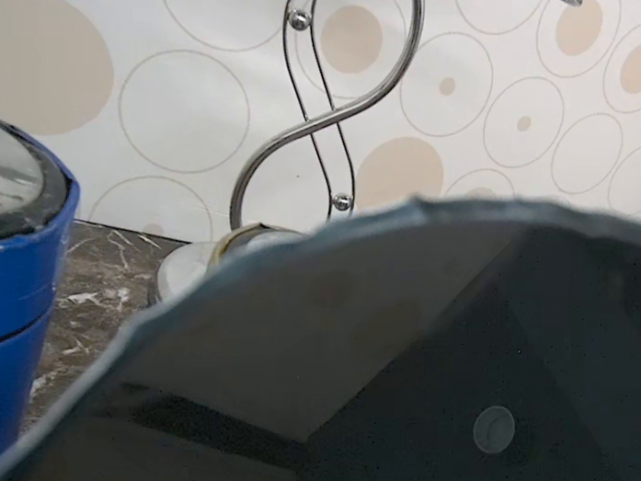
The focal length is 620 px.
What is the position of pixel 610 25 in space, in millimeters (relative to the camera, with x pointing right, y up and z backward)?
(315, 221, -634)

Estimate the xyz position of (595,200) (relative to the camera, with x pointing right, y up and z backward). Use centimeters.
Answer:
(36.5, 5.1, -76.5)

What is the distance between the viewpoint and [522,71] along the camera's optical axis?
0.65 meters

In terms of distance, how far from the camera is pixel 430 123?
65.4 cm

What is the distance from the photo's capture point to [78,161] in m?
0.59

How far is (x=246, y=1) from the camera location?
0.55m

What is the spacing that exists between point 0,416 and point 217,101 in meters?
0.44

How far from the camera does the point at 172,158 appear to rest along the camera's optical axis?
60.8cm

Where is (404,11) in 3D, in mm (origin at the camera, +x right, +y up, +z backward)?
(82, 197, -586)

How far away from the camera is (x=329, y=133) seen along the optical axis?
634 millimetres

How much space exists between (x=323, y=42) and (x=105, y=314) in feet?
0.93

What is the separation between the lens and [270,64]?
58.6cm

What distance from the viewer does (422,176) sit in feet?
2.24

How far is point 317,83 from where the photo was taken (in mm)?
604
